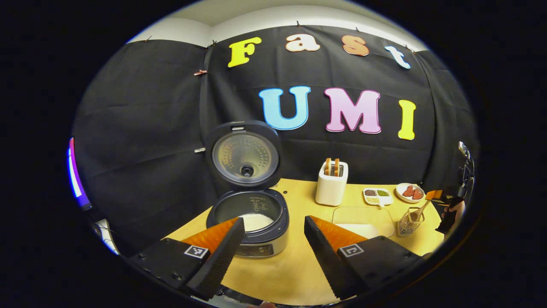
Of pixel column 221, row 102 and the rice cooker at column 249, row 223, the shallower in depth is the rice cooker at column 249, row 223.
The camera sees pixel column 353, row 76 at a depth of 58.3 centimeters.
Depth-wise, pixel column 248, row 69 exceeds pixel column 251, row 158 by 36.0 centimeters.
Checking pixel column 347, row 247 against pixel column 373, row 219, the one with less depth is pixel column 347, row 247.
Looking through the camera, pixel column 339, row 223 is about 42.0 centimeters away.
